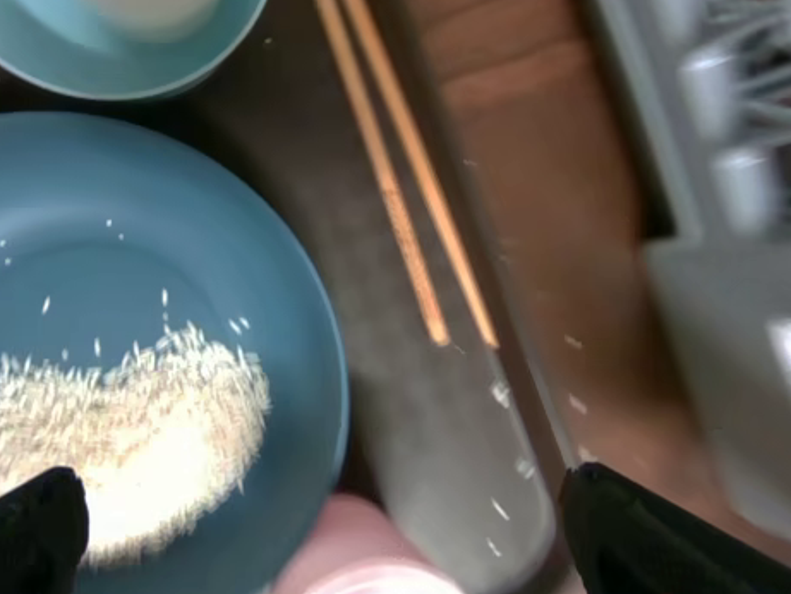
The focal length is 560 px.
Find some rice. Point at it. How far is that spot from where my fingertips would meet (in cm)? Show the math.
Where the fingertips would meet: pixel (316, 496), depth ≈ 9.5 cm
Rice: pixel (151, 424), depth ≈ 23.9 cm
Ahead = object depth - fingertip depth = 23.9 - 9.5 = 14.4 cm
Right of the fingertips ≈ -7.2 cm
Down from the fingertips ≈ 2.0 cm
Total distance = sqrt(ahead^2 + right^2 + down^2) = sqrt(14.4^2 + (-7.2)^2 + 2.0^2) = 16.2 cm
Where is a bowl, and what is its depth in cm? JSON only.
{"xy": [40, 30], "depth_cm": 20.5}
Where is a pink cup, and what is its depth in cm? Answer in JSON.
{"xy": [357, 565], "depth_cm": 17.9}
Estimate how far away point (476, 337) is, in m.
0.262
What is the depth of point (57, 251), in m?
0.232
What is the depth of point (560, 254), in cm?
27.0
